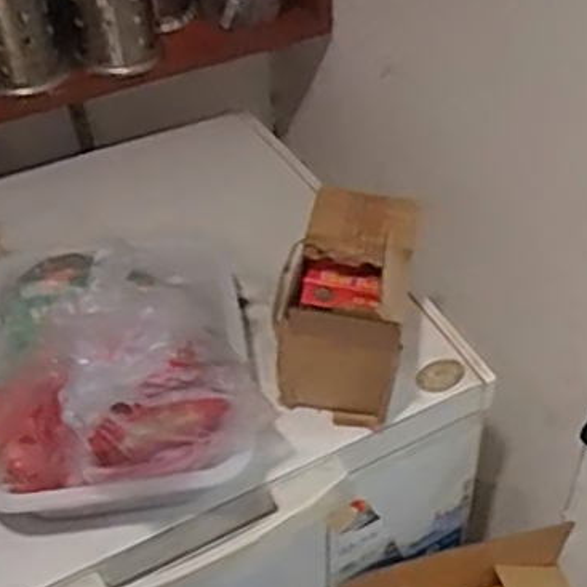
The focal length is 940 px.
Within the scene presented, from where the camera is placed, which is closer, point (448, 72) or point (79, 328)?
point (79, 328)

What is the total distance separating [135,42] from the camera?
1.22 m

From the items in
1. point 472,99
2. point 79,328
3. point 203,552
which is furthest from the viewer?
point 472,99

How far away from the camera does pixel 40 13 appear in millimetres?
1129

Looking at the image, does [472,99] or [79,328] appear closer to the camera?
[79,328]

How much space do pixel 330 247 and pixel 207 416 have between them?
0.23 metres

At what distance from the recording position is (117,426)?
792 mm

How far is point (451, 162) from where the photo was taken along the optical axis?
125.4 centimetres

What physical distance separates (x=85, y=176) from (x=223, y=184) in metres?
0.20

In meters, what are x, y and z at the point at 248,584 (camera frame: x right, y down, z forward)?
(-0.045, 0.303, 0.984)

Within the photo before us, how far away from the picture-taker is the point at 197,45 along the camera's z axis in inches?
49.75

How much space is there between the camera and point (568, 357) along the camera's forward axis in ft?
3.73

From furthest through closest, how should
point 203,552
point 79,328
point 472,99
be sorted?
point 472,99, point 203,552, point 79,328

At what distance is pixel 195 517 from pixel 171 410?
0.16 meters

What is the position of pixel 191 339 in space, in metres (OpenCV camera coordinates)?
(-0.087, 0.041, 0.835)

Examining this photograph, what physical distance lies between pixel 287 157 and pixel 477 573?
0.59m

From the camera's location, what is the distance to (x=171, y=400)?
0.79 metres

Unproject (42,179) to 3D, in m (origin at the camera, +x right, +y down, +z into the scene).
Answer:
(-0.331, -0.151, 1.314)

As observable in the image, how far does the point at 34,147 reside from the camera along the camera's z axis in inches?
52.60

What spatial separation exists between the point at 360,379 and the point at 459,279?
378 millimetres

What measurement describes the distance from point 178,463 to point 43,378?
5.29 inches

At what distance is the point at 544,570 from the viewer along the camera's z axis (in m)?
1.22

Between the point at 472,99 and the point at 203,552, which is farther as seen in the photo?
the point at 472,99
